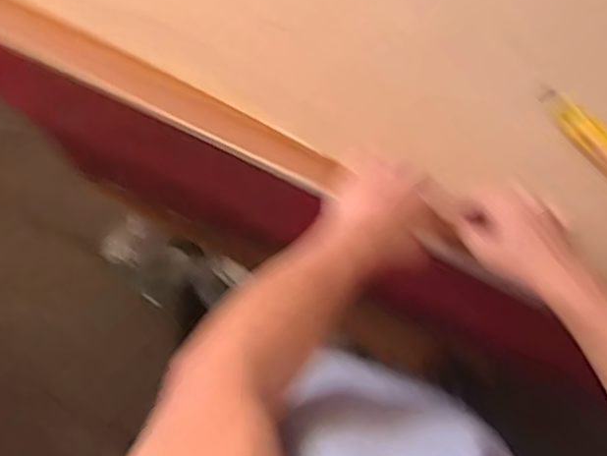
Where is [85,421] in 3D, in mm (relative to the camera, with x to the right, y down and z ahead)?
(-485, 427, 1359)

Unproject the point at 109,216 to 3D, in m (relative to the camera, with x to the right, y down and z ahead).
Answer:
(-0.445, -0.025, 1.376)

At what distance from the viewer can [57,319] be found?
138.5cm

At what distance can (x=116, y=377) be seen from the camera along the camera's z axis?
4.547 feet

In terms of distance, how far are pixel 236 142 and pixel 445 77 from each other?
0.802 feet

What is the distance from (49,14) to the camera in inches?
25.15

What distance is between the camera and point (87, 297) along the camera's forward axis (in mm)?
1399

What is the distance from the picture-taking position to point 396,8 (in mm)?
722

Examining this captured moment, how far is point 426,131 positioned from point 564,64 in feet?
0.528

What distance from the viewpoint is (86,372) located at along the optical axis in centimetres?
138.1

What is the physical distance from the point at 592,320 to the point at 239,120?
1.176ft

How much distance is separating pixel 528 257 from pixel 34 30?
1.787ft

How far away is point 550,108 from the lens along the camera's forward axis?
2.337 feet

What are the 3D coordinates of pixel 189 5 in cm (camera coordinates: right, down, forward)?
(-13.0, -25.3, 67.9)

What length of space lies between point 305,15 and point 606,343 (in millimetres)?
426

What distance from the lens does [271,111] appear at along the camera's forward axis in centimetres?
69.0

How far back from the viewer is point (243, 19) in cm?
69.2

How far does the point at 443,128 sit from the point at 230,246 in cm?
39.2
